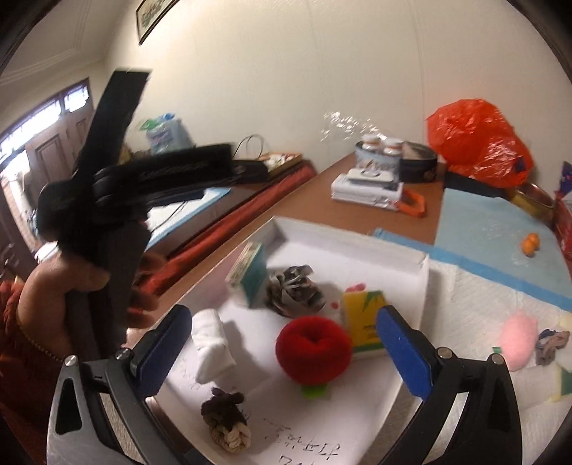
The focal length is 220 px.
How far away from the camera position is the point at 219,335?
0.214 metres

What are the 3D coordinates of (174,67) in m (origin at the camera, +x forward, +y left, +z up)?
(1.050, 0.780, 1.238)

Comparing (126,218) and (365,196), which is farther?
(365,196)

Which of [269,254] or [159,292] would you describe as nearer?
[269,254]

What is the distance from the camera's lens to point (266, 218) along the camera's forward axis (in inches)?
17.39

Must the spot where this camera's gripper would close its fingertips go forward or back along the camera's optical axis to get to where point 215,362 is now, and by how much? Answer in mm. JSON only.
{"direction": "forward", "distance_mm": 55}

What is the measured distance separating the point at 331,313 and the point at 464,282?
8.25 inches

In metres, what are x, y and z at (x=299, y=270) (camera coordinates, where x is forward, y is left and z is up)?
(0.258, -0.018, -0.035)

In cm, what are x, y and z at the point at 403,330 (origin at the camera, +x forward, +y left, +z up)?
(8.4, -5.4, -4.0)

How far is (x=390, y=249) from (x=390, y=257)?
0.012 meters

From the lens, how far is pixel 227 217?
652mm

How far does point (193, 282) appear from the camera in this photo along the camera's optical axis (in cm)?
32.3

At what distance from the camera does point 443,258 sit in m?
0.283

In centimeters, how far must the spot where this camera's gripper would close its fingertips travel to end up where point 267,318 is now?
14.4

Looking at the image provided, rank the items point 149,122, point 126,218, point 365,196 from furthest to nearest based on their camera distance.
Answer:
point 149,122
point 365,196
point 126,218

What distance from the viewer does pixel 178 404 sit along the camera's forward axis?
0.566 ft

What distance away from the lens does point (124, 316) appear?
115 millimetres

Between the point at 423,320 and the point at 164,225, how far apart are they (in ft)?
2.426

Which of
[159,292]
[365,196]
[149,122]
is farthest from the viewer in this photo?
[149,122]

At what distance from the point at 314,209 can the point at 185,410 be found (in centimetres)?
41.1

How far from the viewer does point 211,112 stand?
3.724ft

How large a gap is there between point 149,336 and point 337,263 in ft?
0.912

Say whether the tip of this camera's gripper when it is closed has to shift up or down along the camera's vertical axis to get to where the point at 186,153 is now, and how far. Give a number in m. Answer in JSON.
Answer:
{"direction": "up", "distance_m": 0.081}

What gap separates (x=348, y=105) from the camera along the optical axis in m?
0.697

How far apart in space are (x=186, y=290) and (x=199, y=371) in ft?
0.526

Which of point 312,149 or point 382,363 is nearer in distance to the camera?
point 382,363

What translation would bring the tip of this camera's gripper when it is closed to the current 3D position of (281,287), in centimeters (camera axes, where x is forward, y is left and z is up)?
(12.2, 0.5, -1.6)
